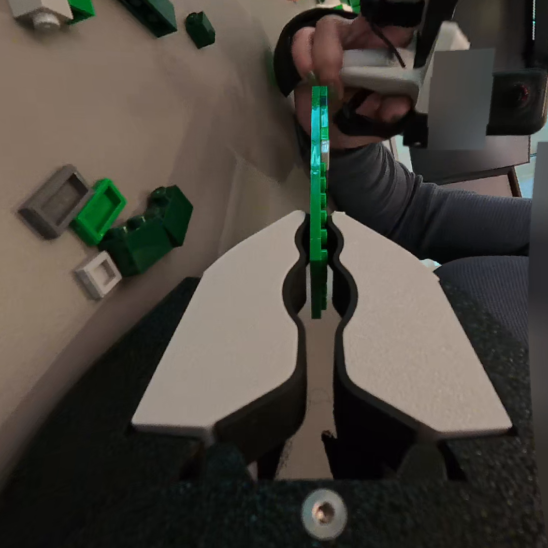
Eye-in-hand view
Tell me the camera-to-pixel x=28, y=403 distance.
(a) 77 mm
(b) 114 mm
a

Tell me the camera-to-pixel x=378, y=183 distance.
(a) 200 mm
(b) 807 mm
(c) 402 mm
c

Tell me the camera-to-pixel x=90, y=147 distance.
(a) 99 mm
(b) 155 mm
a

